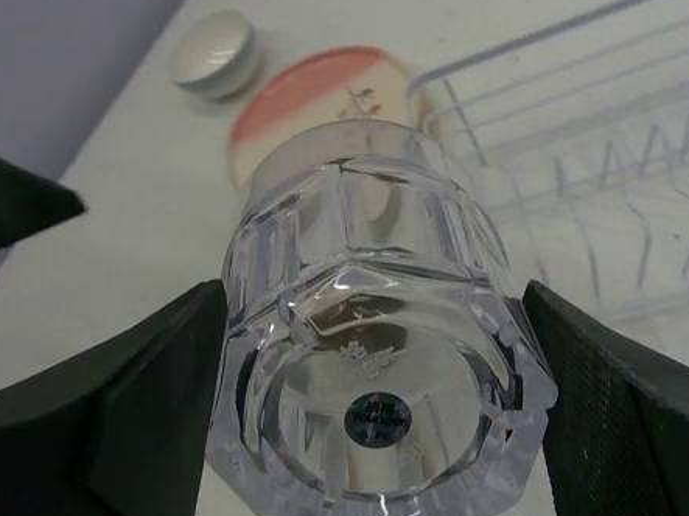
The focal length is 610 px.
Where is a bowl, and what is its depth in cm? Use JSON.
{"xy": [216, 58], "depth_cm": 69.9}
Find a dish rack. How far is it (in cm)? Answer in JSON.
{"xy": [660, 143], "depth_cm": 49.0}
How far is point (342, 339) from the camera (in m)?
0.111
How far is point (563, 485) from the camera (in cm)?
11.2
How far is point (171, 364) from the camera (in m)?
0.108
